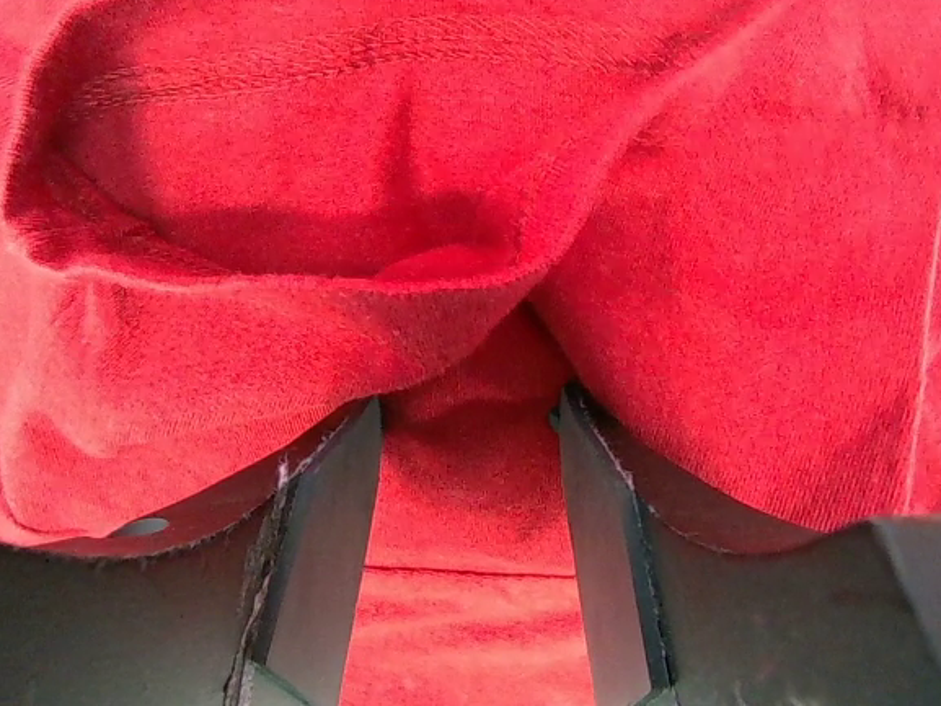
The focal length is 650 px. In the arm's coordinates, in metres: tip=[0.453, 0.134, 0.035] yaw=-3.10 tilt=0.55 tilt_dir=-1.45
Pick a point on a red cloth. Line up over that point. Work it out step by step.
Red cloth: at (295, 172)
Where the gripper would land: (469, 402)
Gap right in the picture ≈ -0.031 m
Gap up in the picture ≈ 0.054 m
Picture right, in the arm's axes = (cos(yaw), sin(yaw)) = (cos(-3.10), sin(-3.10)) = (-0.999, -0.042)
Picture up, in the arm's axes = (-sin(yaw), cos(yaw)) = (0.042, -0.999)
Move = gap right * picture right + gap up * picture up = -0.031 * (-0.999, -0.042) + 0.054 * (0.042, -0.999) = (0.033, -0.053) m
New position = tip + move = (0.453, 0.134) + (0.033, -0.053) = (0.486, 0.081) m
Length of the move = sqrt(0.033^2 + (-0.053)^2) = 0.062 m
Lined up already (within 0.02 m)? 0.062 >= 0.02, so no
